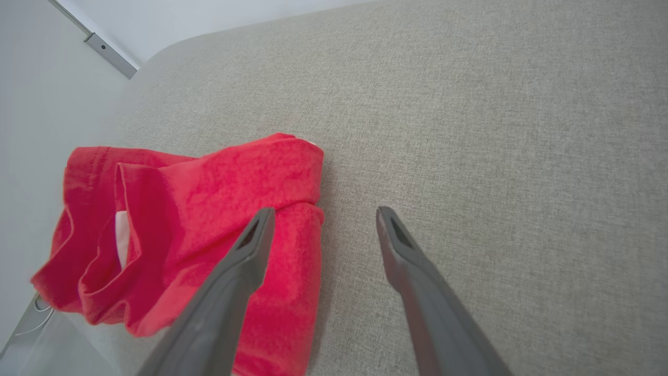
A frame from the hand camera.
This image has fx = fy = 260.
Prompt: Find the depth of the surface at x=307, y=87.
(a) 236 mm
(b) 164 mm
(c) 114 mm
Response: a

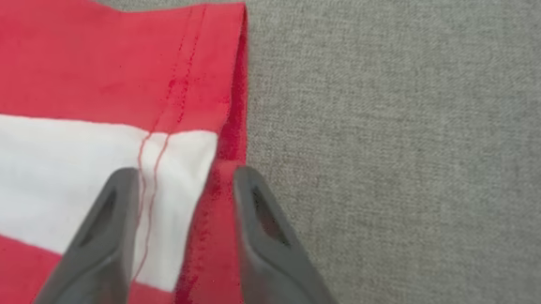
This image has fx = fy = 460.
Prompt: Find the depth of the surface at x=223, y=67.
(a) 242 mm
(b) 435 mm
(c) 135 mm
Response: c

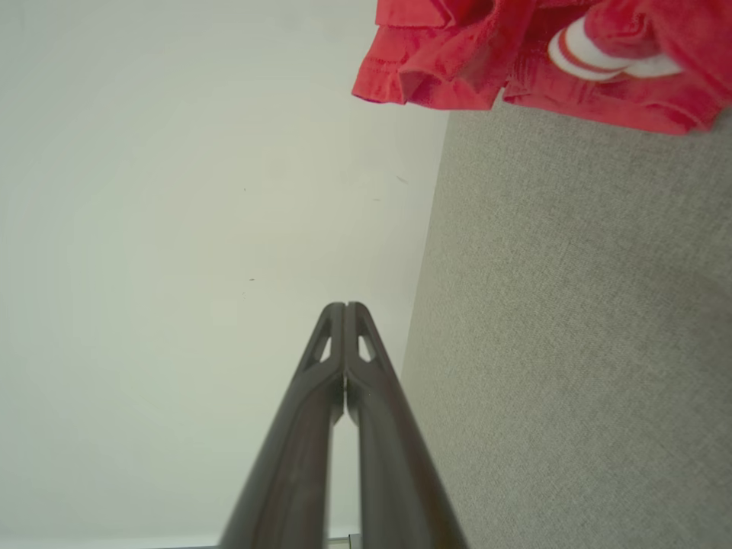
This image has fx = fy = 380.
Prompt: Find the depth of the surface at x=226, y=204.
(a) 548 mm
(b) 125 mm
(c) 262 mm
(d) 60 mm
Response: a

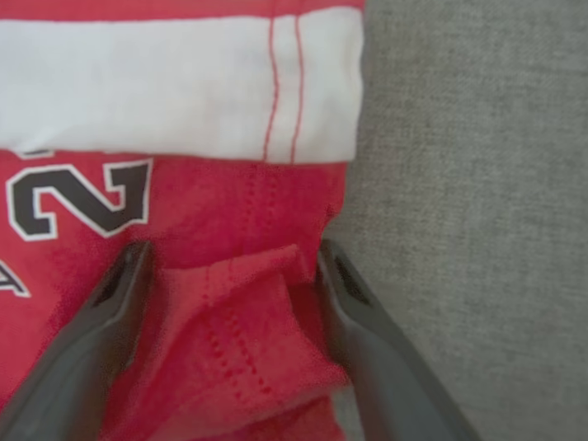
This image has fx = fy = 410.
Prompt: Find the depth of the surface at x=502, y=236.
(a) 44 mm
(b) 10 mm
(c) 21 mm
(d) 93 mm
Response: d

